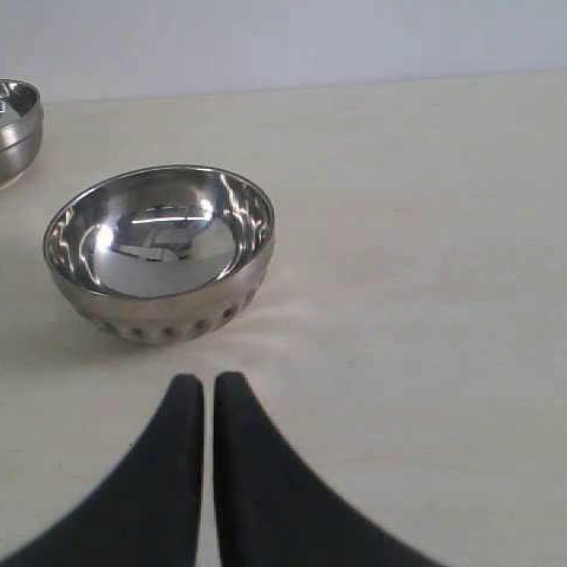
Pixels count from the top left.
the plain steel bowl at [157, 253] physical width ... 0.125 meters
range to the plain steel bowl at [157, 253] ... 0.364 meters
